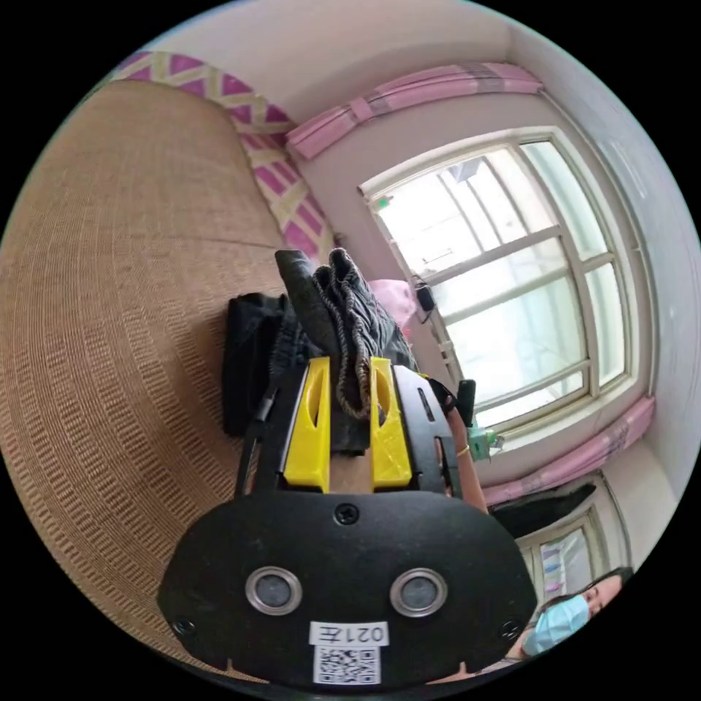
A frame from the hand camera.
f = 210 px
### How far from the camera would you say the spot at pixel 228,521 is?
4.0 cm.

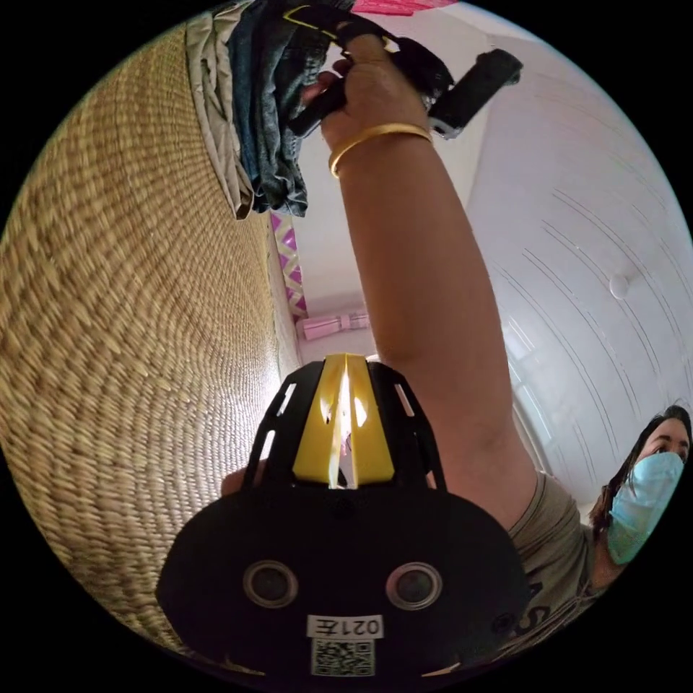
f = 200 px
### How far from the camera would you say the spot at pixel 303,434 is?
7.3 cm.

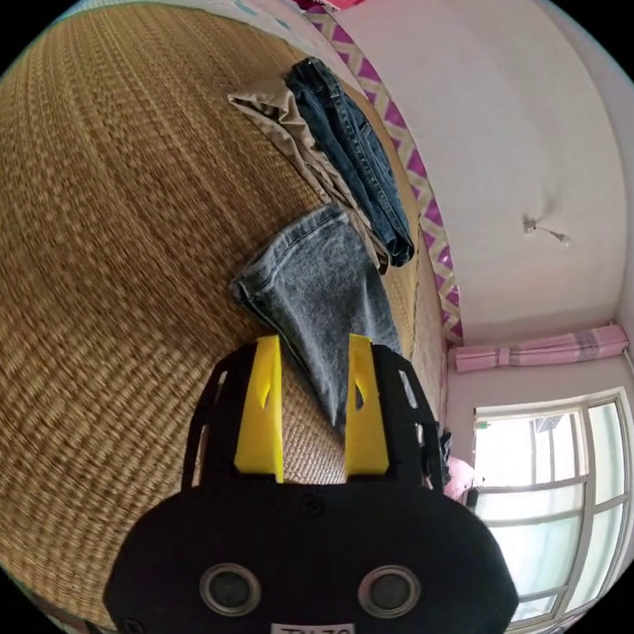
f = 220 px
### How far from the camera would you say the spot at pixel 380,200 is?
30.1 cm.

